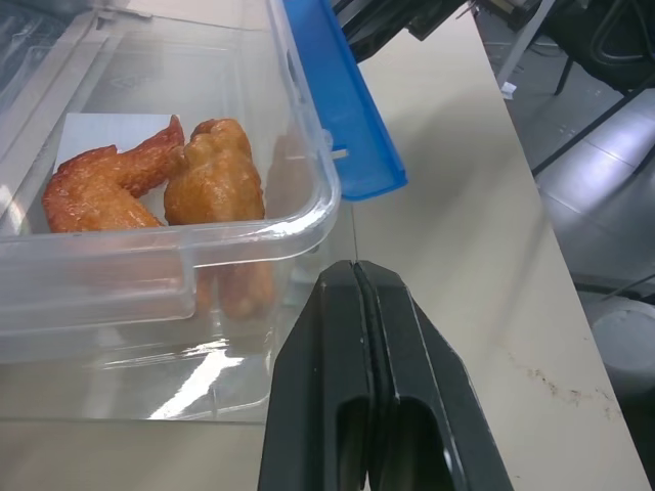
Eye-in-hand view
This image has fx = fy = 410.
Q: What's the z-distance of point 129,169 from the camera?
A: Approximately 16.7 centimetres
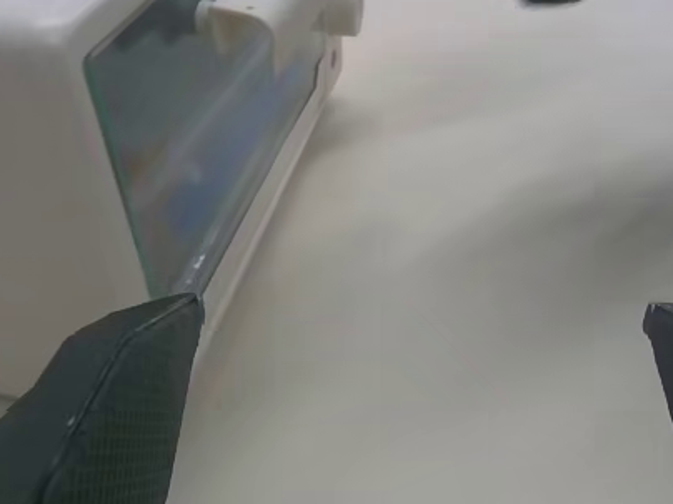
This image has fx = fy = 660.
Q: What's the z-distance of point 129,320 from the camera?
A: Approximately 8.3 centimetres
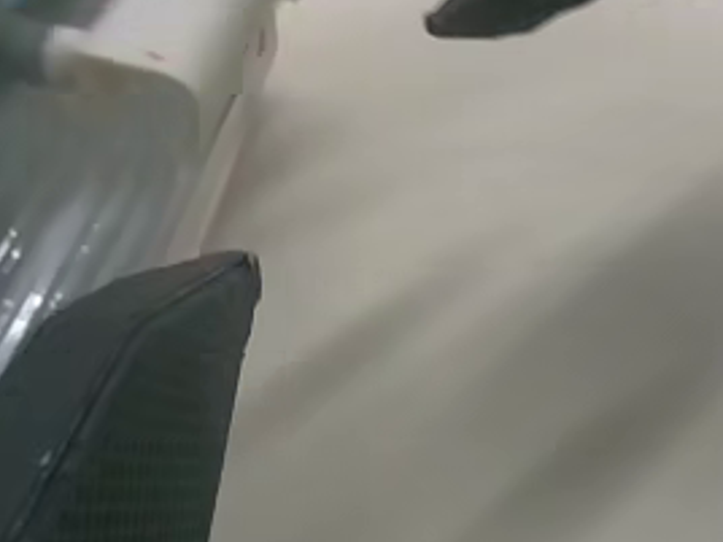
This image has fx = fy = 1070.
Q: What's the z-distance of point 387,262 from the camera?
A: Approximately 37.9 centimetres
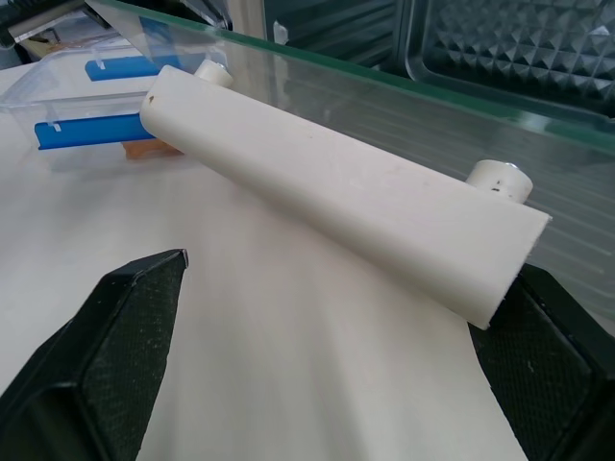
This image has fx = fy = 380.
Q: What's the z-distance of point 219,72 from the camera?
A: Approximately 12.6 centimetres
